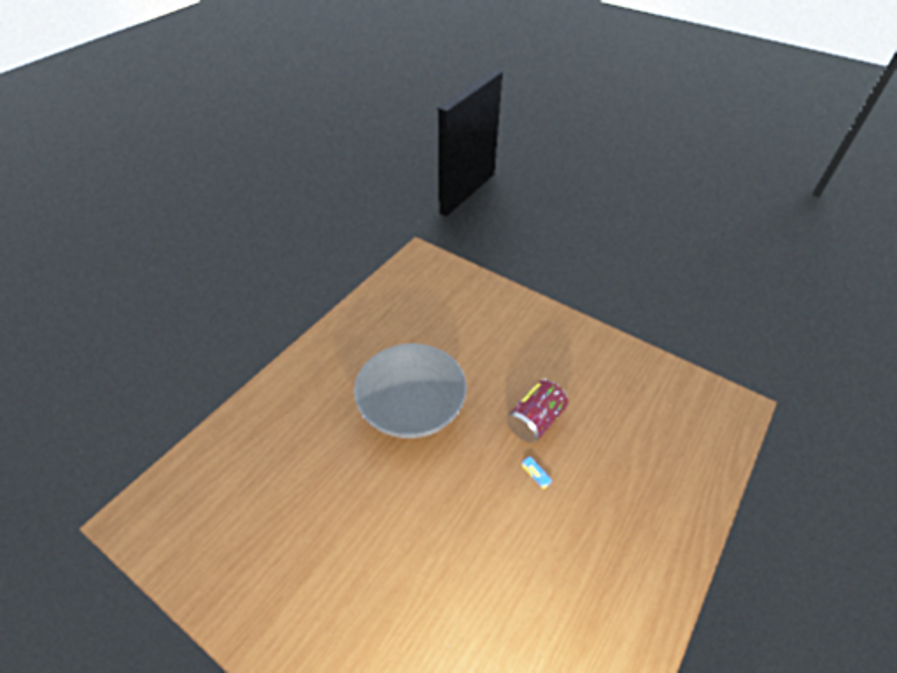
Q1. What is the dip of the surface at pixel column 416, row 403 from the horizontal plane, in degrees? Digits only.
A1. 0

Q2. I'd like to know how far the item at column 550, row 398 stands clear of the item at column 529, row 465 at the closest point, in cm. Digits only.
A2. 3

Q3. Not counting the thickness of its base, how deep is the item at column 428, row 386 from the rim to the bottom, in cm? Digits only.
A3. 6

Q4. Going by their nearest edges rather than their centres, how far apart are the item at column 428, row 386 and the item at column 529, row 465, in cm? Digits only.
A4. 15

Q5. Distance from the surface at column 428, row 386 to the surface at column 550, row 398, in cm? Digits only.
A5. 26

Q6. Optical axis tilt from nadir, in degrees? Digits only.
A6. 41

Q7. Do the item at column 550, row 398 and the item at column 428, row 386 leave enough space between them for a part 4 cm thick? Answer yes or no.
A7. Yes.

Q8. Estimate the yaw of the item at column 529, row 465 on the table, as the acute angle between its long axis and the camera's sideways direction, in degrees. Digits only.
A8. 54

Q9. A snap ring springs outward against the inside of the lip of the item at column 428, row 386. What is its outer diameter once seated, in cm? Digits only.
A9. 21

